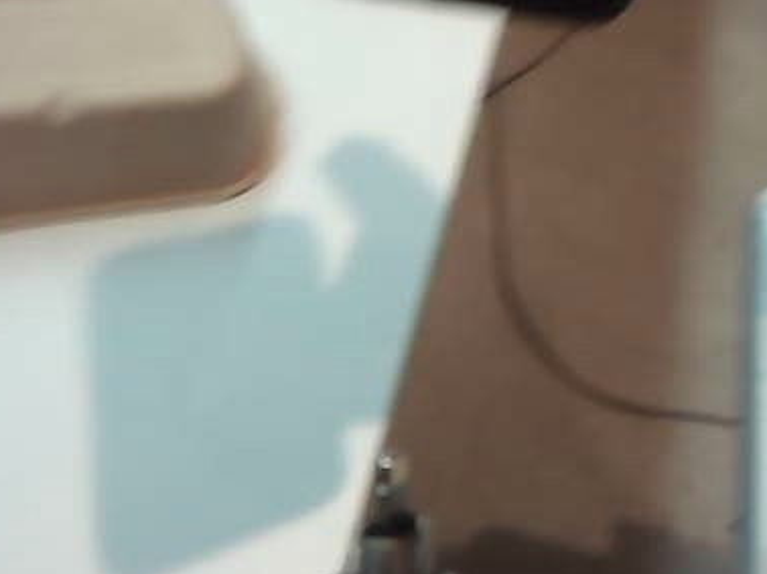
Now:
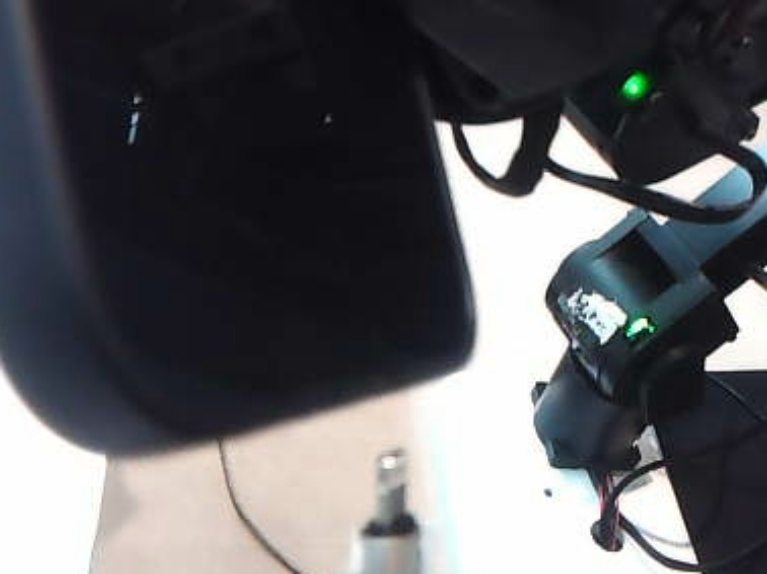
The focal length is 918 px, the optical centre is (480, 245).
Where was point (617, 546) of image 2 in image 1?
out of view
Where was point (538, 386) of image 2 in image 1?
out of view
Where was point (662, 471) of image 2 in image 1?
out of view
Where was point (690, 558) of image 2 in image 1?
out of view
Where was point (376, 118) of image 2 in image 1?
moved
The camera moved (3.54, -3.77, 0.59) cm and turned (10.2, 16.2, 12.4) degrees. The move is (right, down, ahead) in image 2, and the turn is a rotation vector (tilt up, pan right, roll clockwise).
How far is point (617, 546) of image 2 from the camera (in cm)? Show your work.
Same point in image 1: out of view, so can't triangulate
Depth by eye ≈ 50.0 cm
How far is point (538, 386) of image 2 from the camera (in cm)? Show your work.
Same point in image 1: out of view, so can't triangulate
Depth by eye ≈ 55.9 cm
